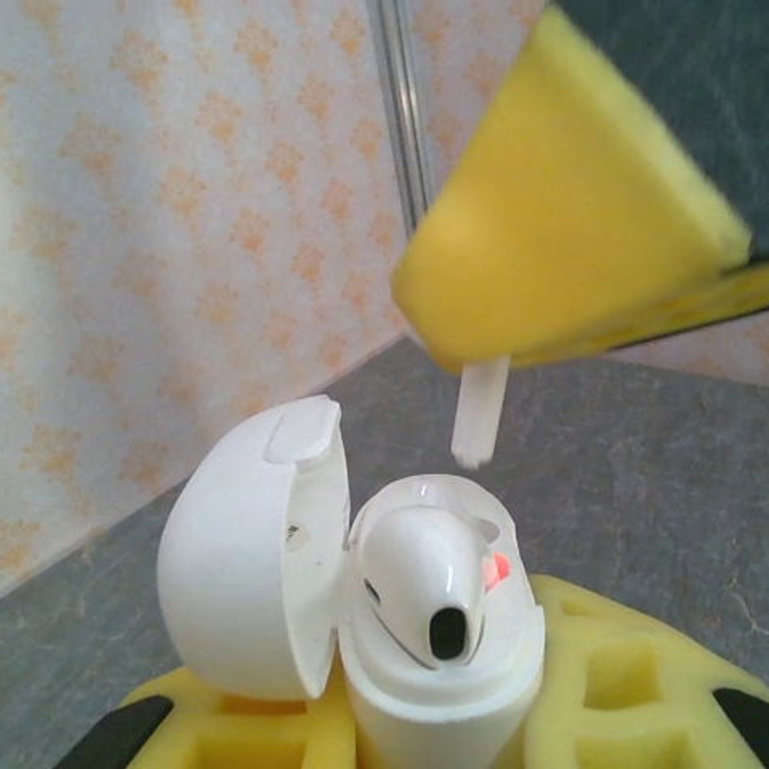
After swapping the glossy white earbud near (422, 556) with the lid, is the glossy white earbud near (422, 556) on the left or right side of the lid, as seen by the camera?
left
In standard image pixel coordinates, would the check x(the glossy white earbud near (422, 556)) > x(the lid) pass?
yes
